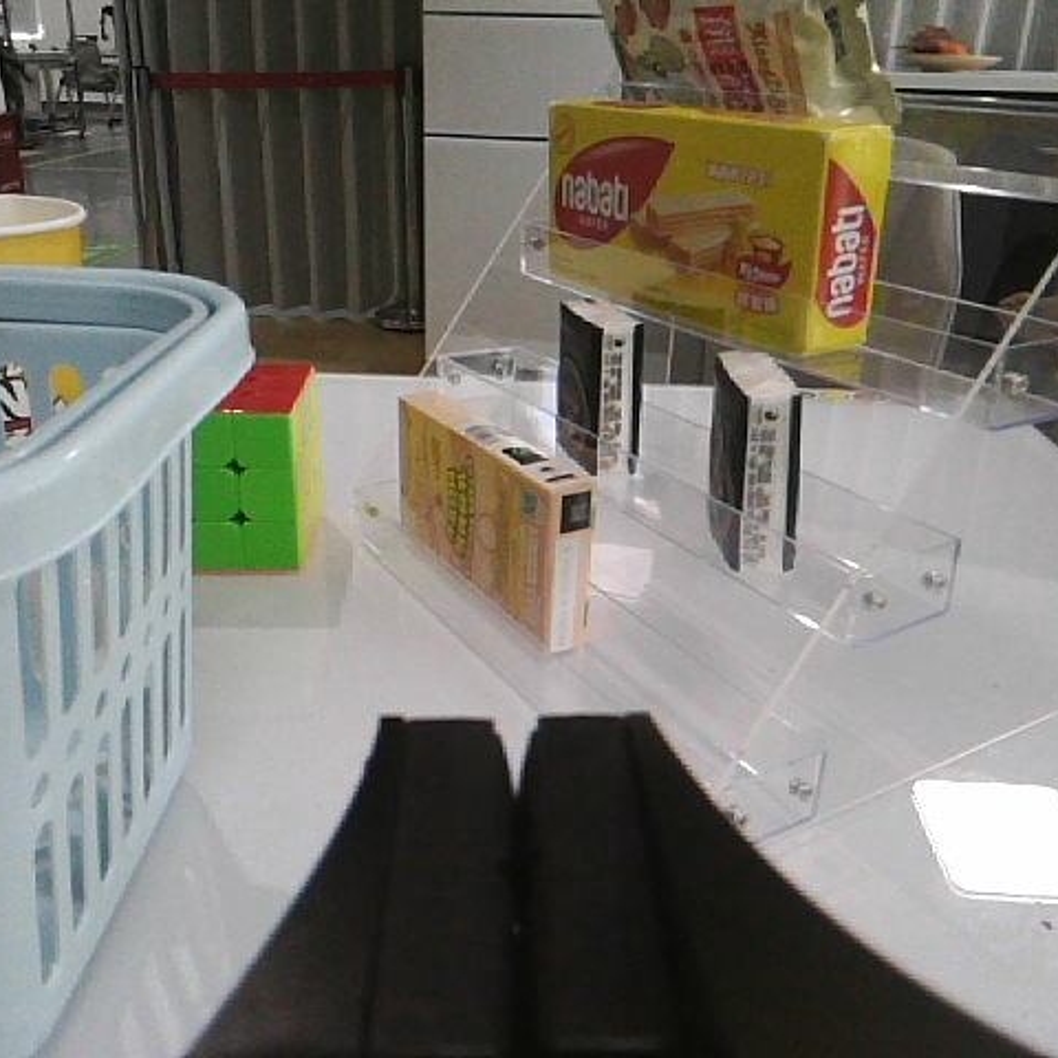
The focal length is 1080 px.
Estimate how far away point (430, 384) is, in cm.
61.5
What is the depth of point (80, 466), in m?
0.228
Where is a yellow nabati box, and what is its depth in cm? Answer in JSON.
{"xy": [713, 210], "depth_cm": 48.2}
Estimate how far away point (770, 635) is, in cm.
53.4
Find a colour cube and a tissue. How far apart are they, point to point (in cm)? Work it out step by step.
Colour cube: at (256, 468), depth ≈ 55.7 cm
Tissue: at (757, 463), depth ≈ 41.0 cm
Difference in the image plane ≈ 22.1 cm
Depth difference = 55.7 − 41.0 = 14.7 cm
Straight-line distance = √(difference in the image plane² + depth difference²) = √(22.1² + 14.7²) = 26.5 cm
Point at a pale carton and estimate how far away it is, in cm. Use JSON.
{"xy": [499, 519], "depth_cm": 51.6}
